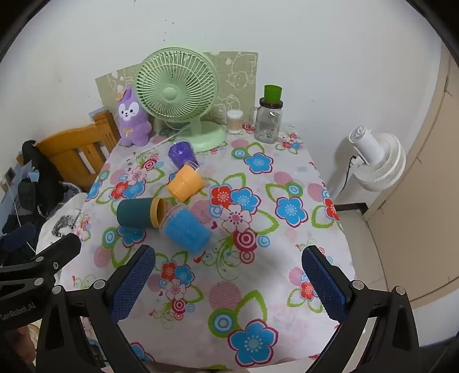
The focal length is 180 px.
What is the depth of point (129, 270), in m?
0.08
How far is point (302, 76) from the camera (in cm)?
49.5
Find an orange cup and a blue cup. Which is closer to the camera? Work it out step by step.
Orange cup: at (187, 182), depth ≈ 38.6 cm
Blue cup: at (180, 225), depth ≈ 30.9 cm
Comparison: 30.9 < 38.6
Closer: blue cup
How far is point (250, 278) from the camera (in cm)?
30.7
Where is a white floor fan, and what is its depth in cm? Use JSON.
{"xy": [378, 166], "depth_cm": 52.5}
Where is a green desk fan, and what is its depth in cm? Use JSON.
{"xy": [175, 81], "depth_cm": 32.4}
